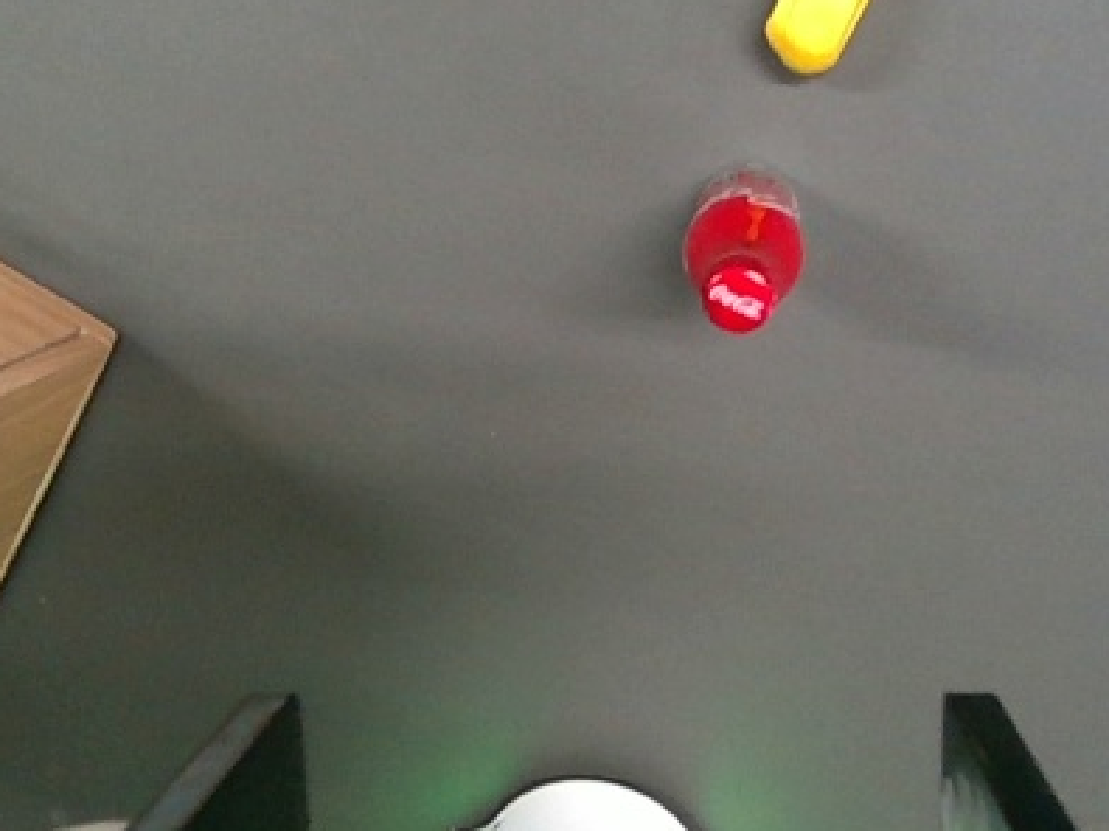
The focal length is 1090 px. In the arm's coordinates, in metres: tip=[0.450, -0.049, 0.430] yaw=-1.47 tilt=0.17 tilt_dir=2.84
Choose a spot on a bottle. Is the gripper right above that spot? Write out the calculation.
Bottle: at (745, 259)
Going straight down, the gripper lands at: (699, 292)
Gap right in the image ~ 0.017 m
Gap up in the image ~ 0.011 m
Image right, in the arm's axes = (cos(yaw), sin(yaw)) = (cos(-1.47), sin(-1.47)) = (0.101, -0.995)
Image up, in the arm's axes = (-sin(yaw), cos(yaw)) = (0.995, 0.101)
Move = gap right * image right + gap up * image up = 0.017 * (0.101, -0.995) + 0.011 * (0.995, 0.101) = (0.013, -0.016) m
New position = tip + move = (0.450, -0.049) + (0.013, -0.016) = (0.463, -0.065) m
Distance to move = sqrt(0.013**2 + (-0.016)**2) = 0.021 m
Lined up (within 0.02 m)? 0.021 >= 0.02, so no
